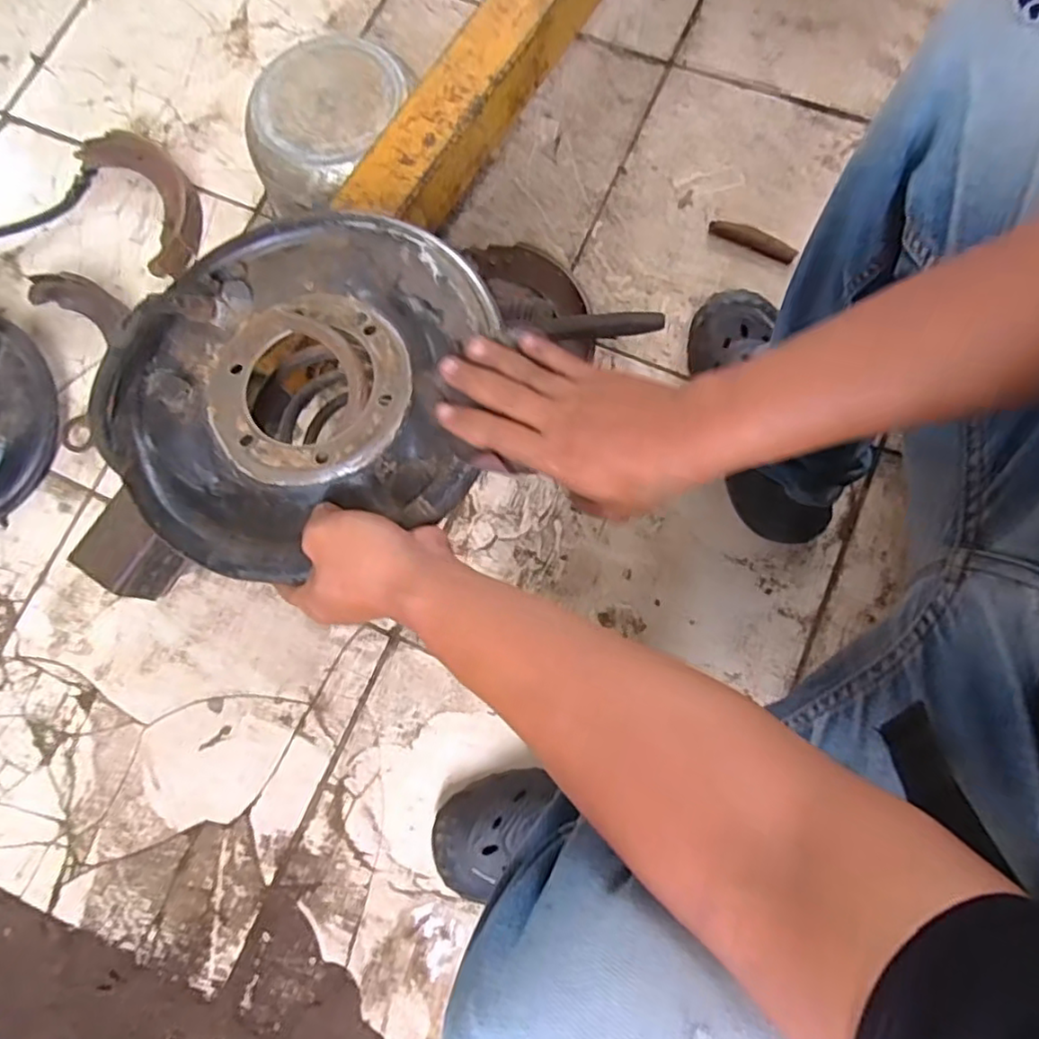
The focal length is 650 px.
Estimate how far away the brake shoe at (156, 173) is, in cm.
83.1
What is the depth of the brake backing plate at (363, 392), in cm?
43.7
